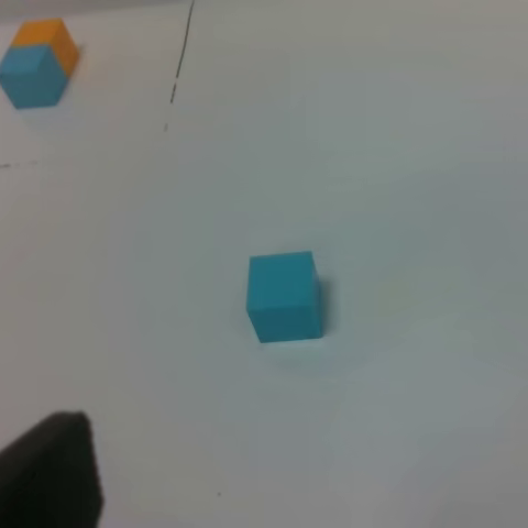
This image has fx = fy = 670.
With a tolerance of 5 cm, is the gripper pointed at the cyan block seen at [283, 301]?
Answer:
no
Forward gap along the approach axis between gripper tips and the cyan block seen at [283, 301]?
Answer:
Measured along the approach axis, the fingertips are short of the cyan block seen at [283, 301] by 25 cm.
